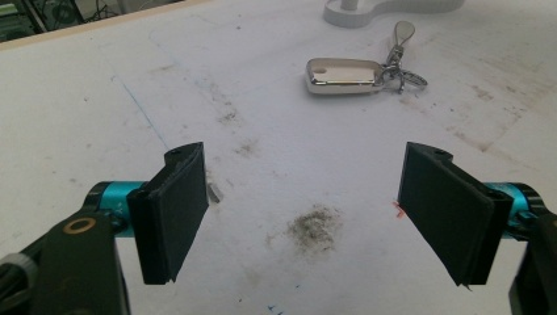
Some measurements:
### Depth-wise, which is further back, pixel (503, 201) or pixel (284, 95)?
Pixel (284, 95).

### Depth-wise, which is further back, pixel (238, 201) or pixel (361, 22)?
Pixel (361, 22).

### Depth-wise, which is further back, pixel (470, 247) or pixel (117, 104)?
Pixel (117, 104).

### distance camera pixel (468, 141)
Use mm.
213 mm.

